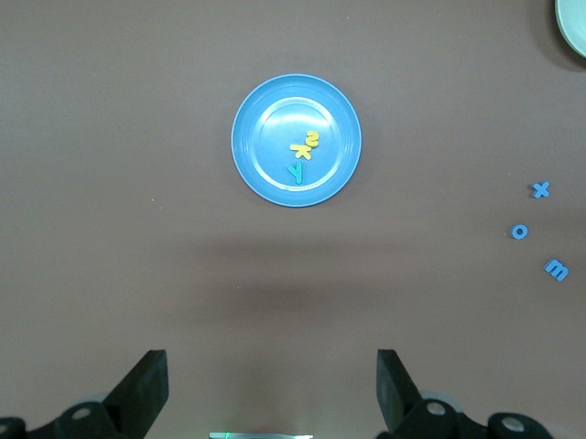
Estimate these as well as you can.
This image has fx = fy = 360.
Compute the depth of the blue plate seen at (265, 123) in camera coordinates. Use centimeters. Return JSON.
Answer:
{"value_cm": 54.9}
Compute the depth of the spot at pixel (105, 246) in camera coordinates. Use centimeters. Return JSON.
Answer:
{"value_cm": 59.4}
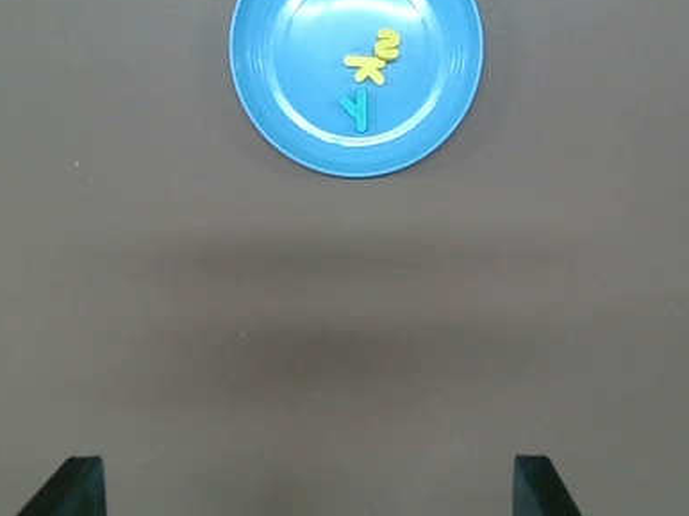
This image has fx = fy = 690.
Compute the depth of the spot at pixel (31, 140) in camera coordinates. Use centimeters. Return JSON.
Answer:
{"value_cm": 57.5}
Compute the depth of the spot at pixel (227, 336) in camera coordinates. Use centimeters. Return JSON.
Answer:
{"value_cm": 61.4}
